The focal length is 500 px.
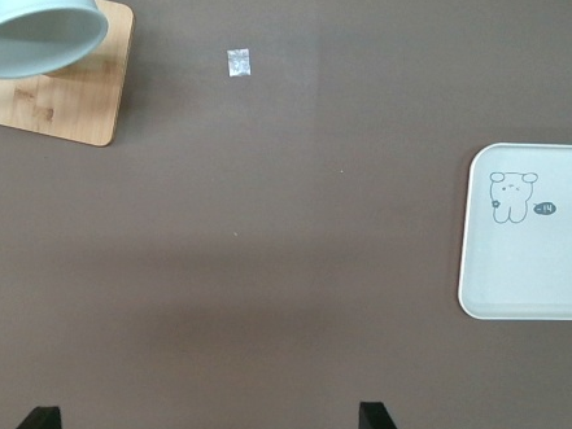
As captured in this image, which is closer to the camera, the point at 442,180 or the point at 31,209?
the point at 31,209

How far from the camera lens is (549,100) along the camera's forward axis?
62.1 cm

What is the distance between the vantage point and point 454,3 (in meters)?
0.593

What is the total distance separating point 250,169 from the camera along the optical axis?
1.951 ft

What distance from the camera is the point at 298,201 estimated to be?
1.989 feet

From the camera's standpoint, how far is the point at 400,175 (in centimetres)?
61.5

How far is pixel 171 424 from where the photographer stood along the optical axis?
63.1 centimetres

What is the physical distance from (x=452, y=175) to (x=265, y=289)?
0.264 m

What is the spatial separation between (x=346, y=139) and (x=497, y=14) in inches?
8.72

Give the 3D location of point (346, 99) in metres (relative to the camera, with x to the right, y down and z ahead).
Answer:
(0.070, -0.134, 0.595)

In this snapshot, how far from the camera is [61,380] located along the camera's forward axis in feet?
1.990

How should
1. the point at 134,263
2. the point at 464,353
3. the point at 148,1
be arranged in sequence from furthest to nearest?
the point at 464,353
the point at 134,263
the point at 148,1

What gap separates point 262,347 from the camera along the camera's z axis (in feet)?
2.062

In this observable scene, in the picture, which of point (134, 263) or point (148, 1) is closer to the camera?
point (148, 1)

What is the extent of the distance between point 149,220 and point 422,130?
1.118 feet

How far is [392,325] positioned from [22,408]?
48.2 cm

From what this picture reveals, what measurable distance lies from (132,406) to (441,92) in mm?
541

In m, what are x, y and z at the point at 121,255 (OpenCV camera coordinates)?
(-0.199, 0.050, 0.592)

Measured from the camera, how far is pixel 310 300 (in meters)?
0.626

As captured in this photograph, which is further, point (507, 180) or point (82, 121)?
point (507, 180)

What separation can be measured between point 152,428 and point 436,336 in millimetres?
383

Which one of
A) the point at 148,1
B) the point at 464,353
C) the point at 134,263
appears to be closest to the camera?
the point at 148,1

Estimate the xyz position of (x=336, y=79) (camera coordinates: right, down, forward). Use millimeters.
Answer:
(57, -156, 591)
